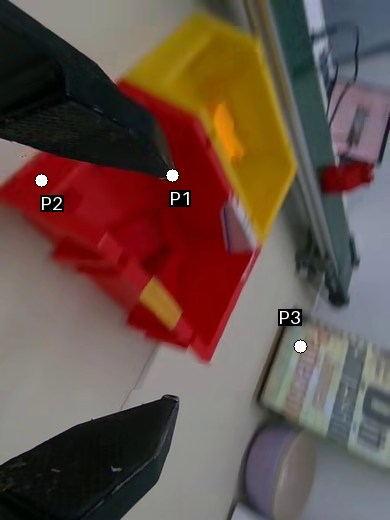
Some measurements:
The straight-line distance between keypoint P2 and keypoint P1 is 106 mm.
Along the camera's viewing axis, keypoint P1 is 102 mm out.
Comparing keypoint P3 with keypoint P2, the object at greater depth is keypoint P3.
